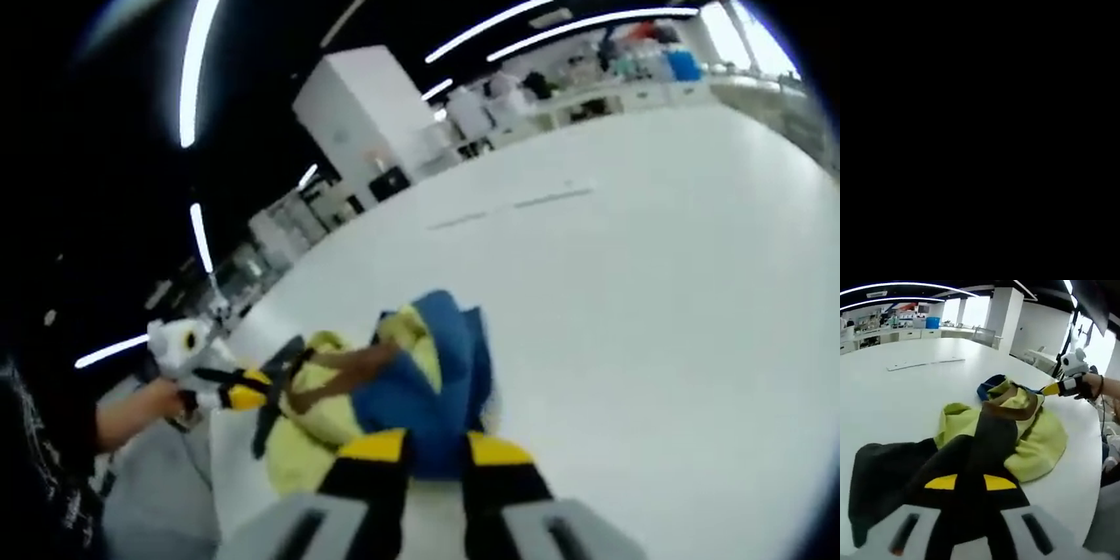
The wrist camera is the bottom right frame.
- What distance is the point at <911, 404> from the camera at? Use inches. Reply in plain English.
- The camera sees the point at <911, 404> at a depth of 8.6 inches.
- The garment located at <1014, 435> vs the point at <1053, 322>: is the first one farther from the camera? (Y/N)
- N
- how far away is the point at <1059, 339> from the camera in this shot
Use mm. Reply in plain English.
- The range from the camera to the point at <1059, 339> is 3303 millimetres.
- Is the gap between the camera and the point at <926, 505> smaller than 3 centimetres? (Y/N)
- N
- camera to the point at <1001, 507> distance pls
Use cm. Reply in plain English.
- The distance from the camera to the point at <1001, 507> is 6.6 centimetres.
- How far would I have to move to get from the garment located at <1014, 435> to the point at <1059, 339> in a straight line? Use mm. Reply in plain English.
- Measured point to point, the garment located at <1014, 435> and the point at <1059, 339> are 4928 millimetres apart.
